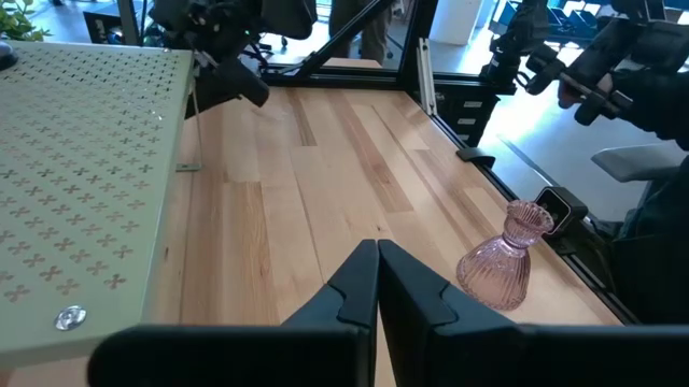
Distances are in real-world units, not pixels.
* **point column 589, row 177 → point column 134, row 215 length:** 104.9 inches
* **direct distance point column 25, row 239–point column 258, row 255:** 8.3 inches
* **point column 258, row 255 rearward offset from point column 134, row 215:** 7.0 inches
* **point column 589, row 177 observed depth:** 88.3 inches
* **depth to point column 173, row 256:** 13.5 inches
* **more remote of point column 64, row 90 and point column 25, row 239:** Point column 64, row 90
